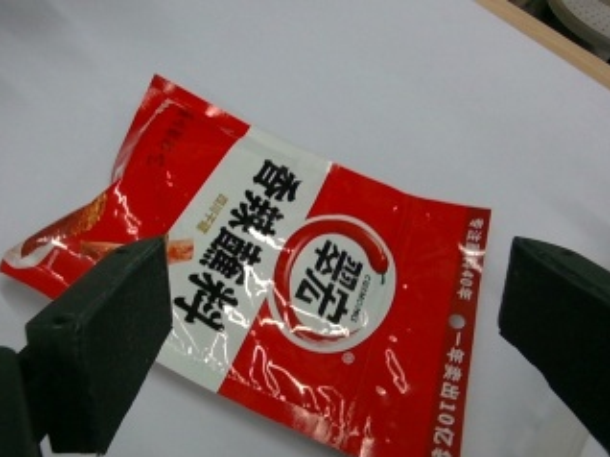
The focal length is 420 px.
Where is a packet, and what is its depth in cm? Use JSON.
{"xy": [325, 264], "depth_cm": 22.4}
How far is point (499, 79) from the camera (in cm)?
35.4
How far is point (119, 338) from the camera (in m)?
0.074
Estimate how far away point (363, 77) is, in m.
0.324
